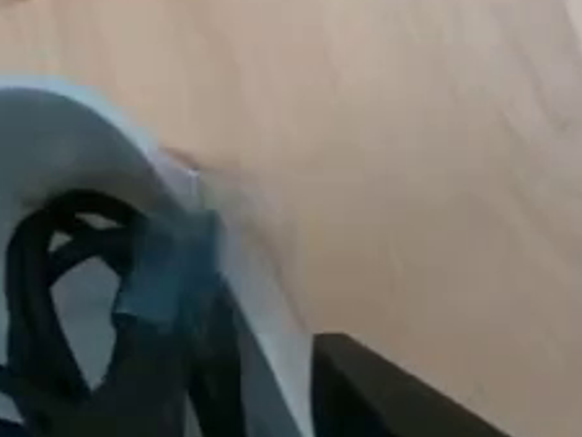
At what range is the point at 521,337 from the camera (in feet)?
0.55

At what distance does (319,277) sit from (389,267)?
0.01 m

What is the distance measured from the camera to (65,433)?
0.07 metres

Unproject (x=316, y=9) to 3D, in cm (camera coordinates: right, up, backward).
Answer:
(0.5, 4.4, -17.8)

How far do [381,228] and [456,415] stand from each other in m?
0.09

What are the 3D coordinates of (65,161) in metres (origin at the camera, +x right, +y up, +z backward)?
(-0.036, 0.009, -0.132)

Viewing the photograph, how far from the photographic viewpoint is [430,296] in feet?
0.56

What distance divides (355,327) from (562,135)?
0.05 meters

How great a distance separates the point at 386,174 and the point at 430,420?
9.7 centimetres

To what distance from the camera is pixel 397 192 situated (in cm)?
17.4

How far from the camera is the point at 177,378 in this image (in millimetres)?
89

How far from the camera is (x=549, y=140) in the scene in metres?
0.17

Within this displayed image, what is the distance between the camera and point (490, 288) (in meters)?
0.17

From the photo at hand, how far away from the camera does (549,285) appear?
0.551 feet

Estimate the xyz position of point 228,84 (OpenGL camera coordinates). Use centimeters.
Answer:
(-1.4, 2.9, -18.0)

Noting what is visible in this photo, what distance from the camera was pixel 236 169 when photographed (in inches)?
7.06

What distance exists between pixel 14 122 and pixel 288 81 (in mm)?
76
